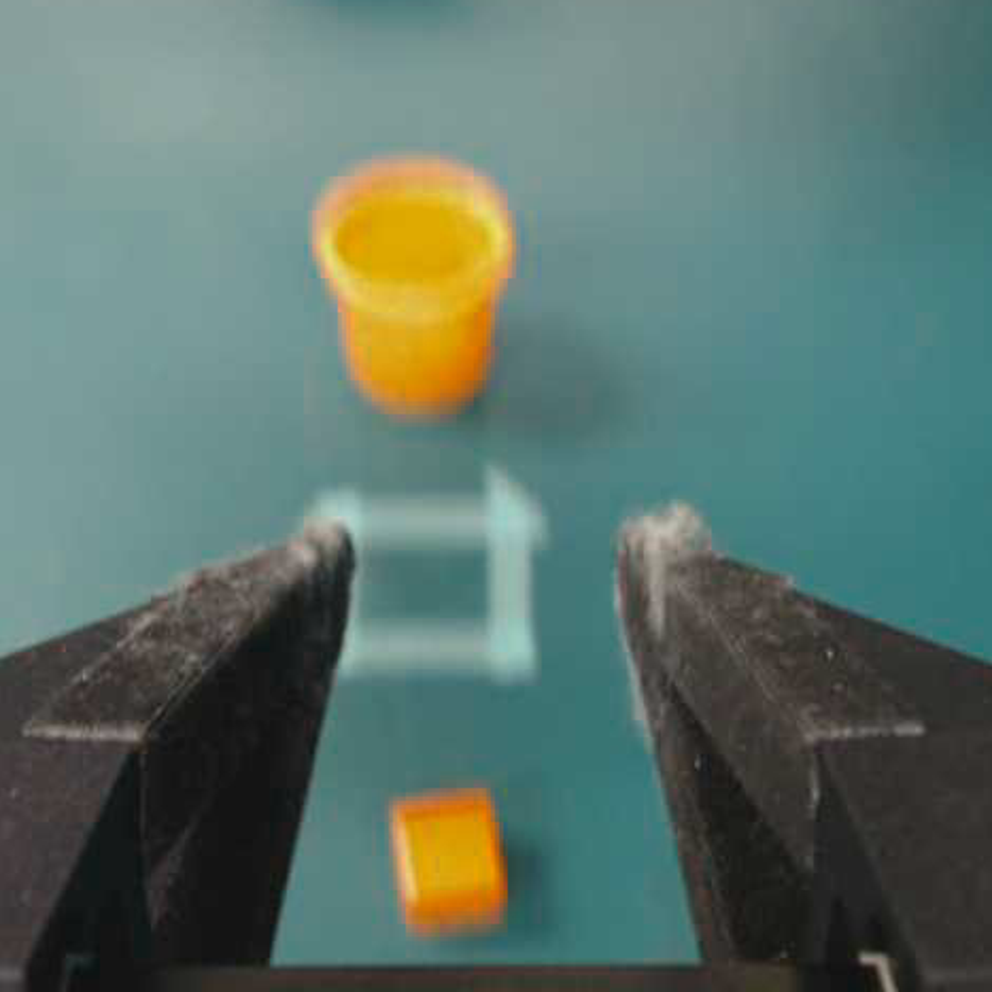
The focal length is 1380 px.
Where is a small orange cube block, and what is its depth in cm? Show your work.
Position in the image: (445, 833)
Edges: (439, 792), (457, 927)
Span in the image = √((457 − 439)² + (927 − 792)²) = 136 px
Real span ≈ 3.5 cm
Depth = focal length × real span / span in the image = 1380 × 3.5 / 136 = 35.5 cm
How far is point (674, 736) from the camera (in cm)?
13.6
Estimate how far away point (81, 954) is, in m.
0.078
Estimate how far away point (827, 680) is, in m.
0.102
